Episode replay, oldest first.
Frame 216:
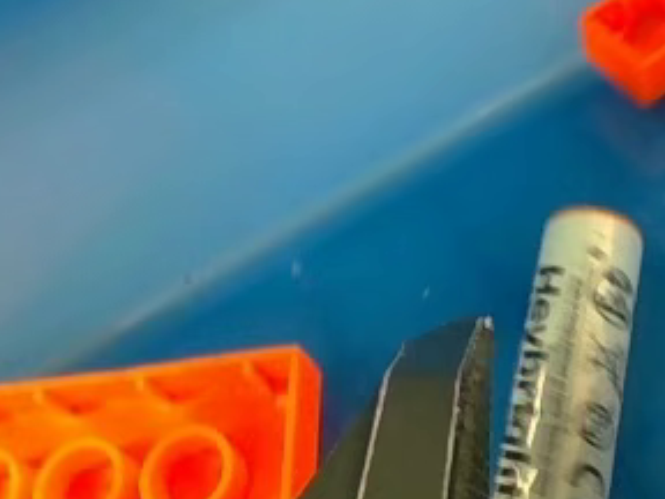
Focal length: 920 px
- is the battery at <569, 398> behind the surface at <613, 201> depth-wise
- Nope
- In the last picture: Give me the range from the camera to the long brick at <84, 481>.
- 13.3 cm
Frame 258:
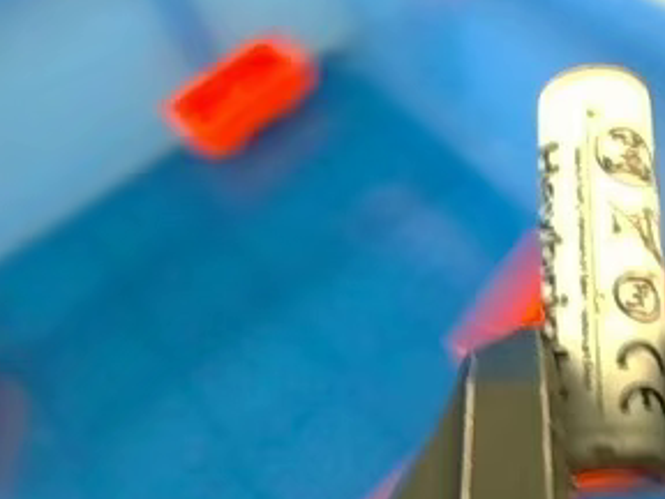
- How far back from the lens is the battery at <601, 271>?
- 9.6 cm
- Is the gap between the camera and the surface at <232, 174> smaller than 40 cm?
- Yep
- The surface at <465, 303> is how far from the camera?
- 18.8 cm
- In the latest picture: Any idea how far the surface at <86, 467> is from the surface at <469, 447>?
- 13.8 cm
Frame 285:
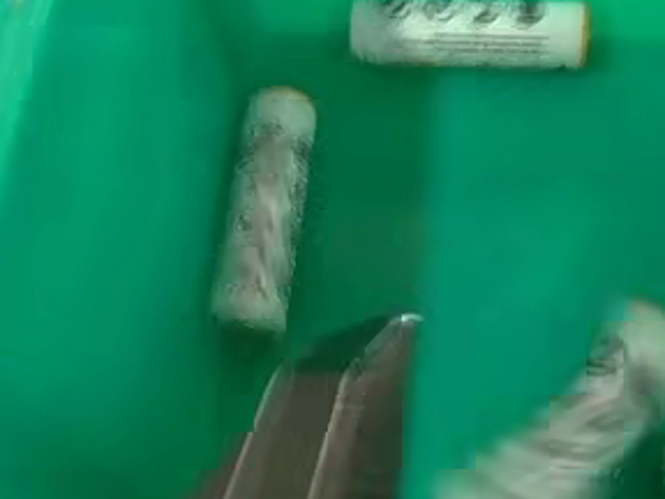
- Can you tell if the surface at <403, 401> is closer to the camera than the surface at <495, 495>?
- Yep
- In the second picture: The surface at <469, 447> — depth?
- 7.0 cm
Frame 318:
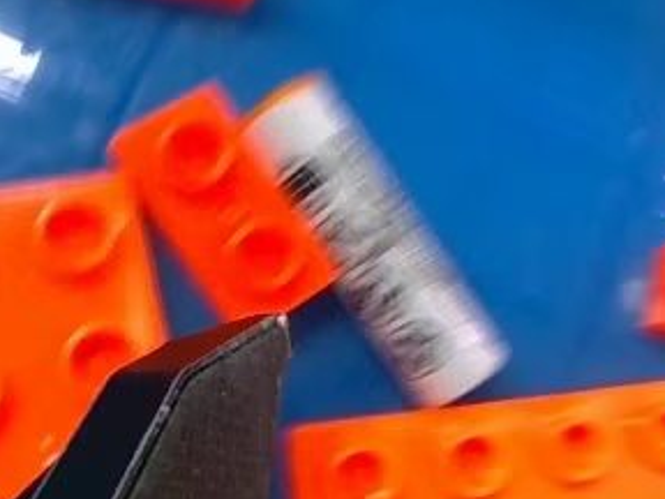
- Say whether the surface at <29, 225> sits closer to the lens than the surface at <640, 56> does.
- Yep
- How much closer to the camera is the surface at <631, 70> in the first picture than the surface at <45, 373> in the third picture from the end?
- 6.2 cm
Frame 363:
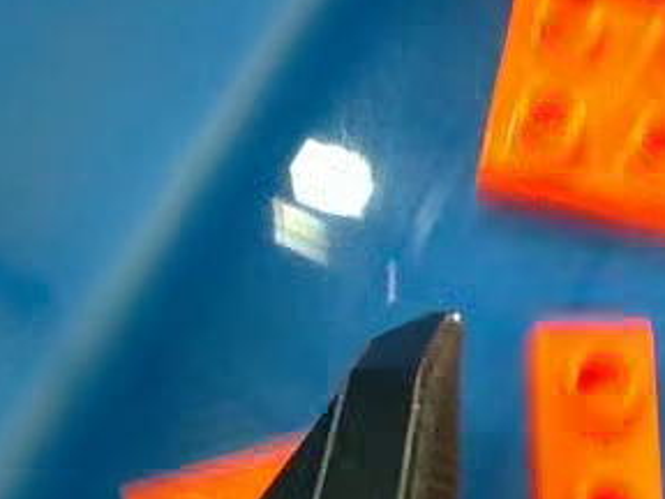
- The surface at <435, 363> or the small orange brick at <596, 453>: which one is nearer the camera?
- The surface at <435, 363>
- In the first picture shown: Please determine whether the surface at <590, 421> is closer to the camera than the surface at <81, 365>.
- Yep
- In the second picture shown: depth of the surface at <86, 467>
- 19.1 cm
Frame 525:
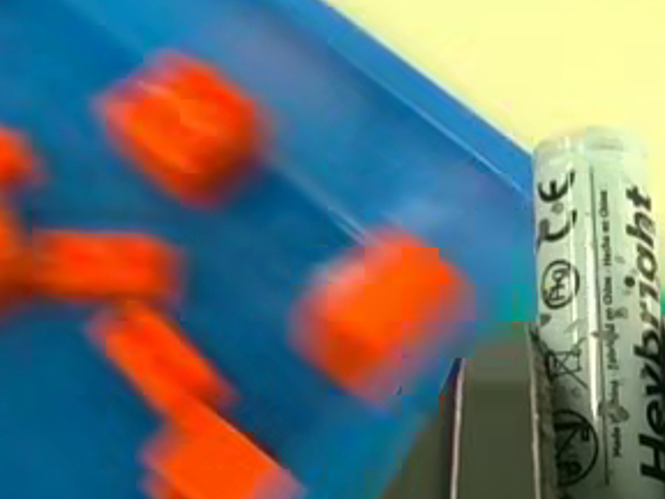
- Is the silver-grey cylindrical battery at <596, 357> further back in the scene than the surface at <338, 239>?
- Nope
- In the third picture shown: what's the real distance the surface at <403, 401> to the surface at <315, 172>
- 13.9 cm
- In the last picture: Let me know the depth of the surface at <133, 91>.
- 28.1 cm
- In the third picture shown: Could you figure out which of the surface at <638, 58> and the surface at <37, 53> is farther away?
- The surface at <638, 58>
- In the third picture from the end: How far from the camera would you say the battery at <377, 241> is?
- 13.6 cm
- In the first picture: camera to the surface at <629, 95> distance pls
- 15.3 cm
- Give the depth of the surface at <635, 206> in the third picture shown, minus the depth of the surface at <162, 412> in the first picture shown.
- 7.6 cm
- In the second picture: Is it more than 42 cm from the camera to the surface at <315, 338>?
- Nope
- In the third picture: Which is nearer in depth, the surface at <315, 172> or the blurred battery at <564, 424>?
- The blurred battery at <564, 424>
